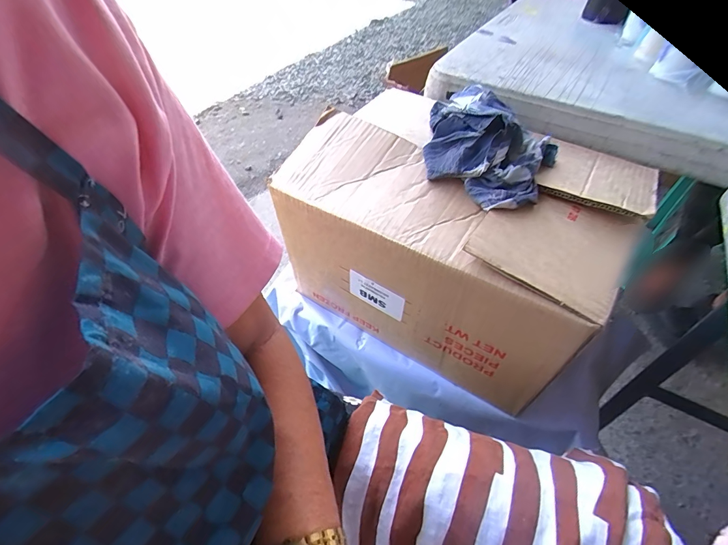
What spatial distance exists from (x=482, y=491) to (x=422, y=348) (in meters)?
0.220

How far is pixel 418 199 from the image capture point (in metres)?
0.396

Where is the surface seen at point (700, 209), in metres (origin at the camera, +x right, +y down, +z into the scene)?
(0.773, -0.144, 0.868)

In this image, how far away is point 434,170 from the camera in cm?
40.3

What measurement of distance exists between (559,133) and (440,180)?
0.203 m

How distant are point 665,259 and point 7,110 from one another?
1509 mm

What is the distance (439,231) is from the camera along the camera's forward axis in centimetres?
37.2

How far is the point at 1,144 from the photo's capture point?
4.44 inches

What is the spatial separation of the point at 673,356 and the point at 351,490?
0.471m

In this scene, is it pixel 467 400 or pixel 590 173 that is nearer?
pixel 590 173

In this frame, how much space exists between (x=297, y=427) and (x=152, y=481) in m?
0.110

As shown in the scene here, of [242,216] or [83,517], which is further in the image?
[242,216]

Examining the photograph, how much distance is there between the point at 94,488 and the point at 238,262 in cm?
13.2

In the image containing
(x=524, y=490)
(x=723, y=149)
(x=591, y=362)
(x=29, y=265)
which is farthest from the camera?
(x=591, y=362)

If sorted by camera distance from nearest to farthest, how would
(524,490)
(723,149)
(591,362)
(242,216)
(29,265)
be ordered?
(29,265) → (242,216) → (524,490) → (723,149) → (591,362)

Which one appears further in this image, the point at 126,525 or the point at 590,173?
the point at 590,173

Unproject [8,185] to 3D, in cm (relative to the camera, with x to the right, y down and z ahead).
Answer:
(-10.7, -2.6, 11.4)

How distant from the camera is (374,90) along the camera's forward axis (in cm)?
261.4

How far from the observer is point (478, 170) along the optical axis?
1.259 feet

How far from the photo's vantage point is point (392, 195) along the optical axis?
40.3cm

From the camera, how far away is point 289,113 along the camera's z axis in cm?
221.6

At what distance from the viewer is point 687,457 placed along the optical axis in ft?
3.089

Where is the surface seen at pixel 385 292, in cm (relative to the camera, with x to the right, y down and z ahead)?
(2.5, 2.3, 43.9)
